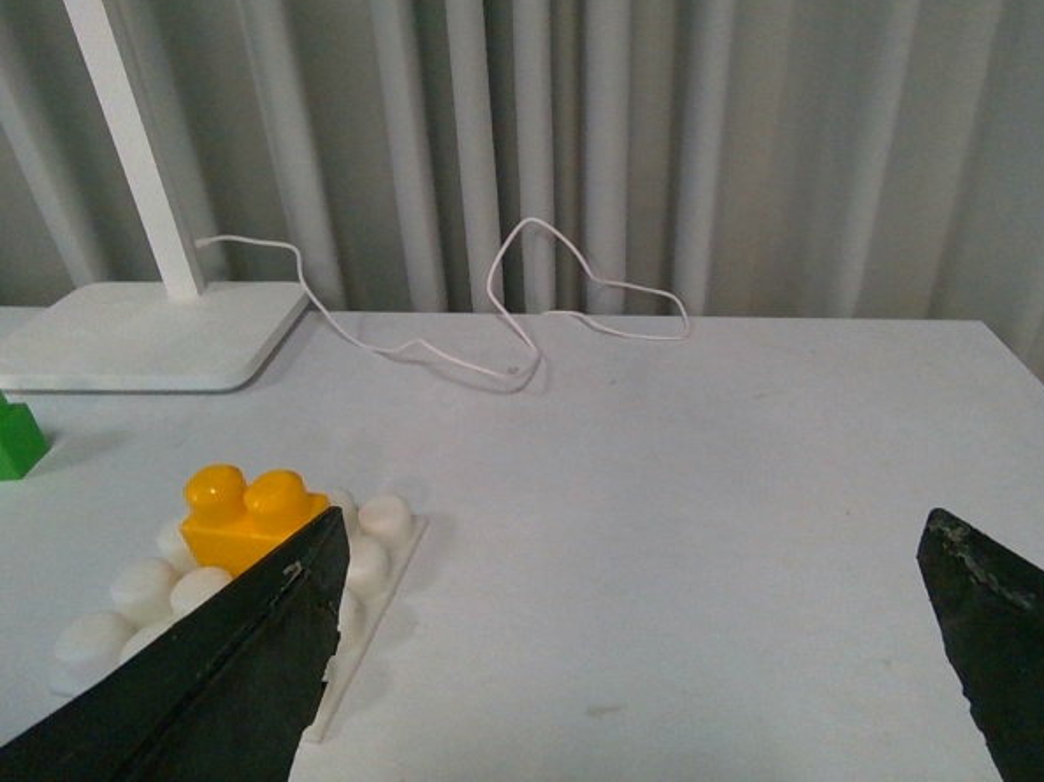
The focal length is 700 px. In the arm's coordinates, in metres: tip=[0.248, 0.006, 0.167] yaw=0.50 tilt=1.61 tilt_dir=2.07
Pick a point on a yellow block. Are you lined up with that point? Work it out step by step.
Yellow block: pixel (236, 522)
Spot straight below the gripper: below the picture
Offset right in the picture ≈ -0.156 m
Offset up in the picture ≈ 0.161 m
Picture right, in the arm's axes = (cos(yaw), sin(yaw)) = (cos(0.50), sin(0.50)) = (0.878, 0.479)
Picture up, in the arm's axes = (-sin(yaw), cos(yaw)) = (-0.479, 0.878)
Move = offset right × picture right + offset up × picture up = -0.156 × (0.878, 0.479) + 0.161 × (-0.479, 0.878) = (-0.214, 0.067) m
Goal = tip + move = (0.248, 0.006) + (-0.214, 0.067) = (0.034, 0.073) m
Length of the move = √((-0.214)² + 0.067²) = 0.224 m
Lined up (within 0.02 m)? 0.224 ≥ 0.02, so no
